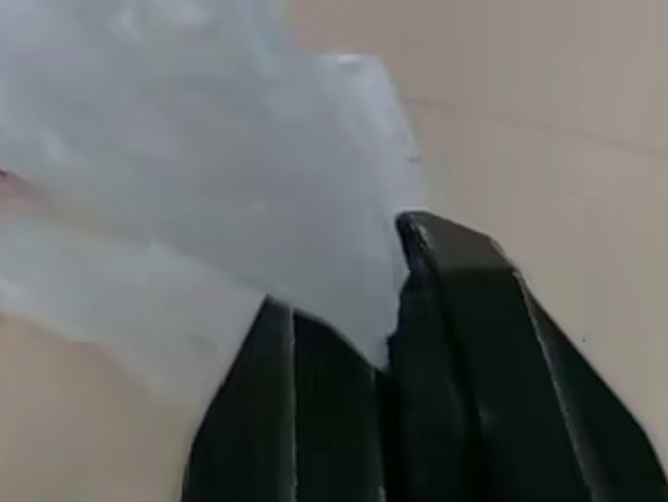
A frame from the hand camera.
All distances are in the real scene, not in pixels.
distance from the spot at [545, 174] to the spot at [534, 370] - 173 millimeters.
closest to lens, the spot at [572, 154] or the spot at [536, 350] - The spot at [536, 350].
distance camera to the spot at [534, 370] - 67 millimeters.
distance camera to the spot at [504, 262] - 77 millimeters.
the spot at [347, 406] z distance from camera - 64 millimeters.
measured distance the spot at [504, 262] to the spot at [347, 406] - 21 millimeters.
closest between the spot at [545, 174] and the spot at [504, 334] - The spot at [504, 334].
